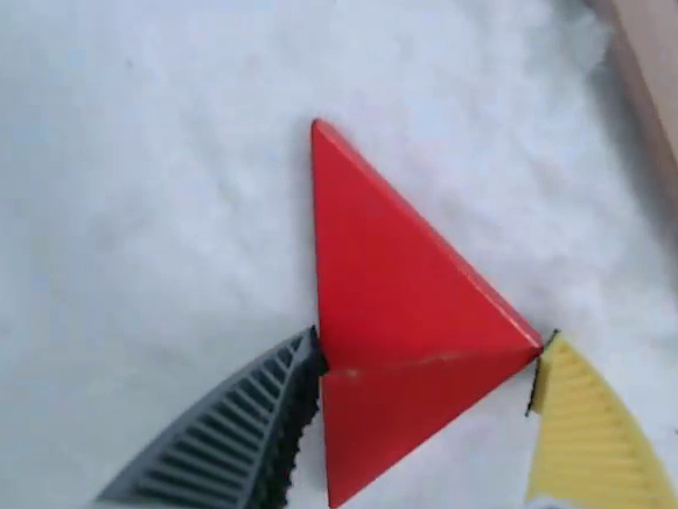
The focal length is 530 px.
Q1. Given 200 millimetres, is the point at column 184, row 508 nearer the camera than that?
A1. yes

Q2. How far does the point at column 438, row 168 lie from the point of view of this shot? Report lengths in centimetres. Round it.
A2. 12 centimetres

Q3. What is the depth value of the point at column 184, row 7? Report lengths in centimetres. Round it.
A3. 12 centimetres

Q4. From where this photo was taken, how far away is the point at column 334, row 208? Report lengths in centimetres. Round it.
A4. 11 centimetres

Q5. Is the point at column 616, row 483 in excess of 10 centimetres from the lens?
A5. no

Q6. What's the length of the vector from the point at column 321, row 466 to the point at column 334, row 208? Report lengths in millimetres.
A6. 73 millimetres

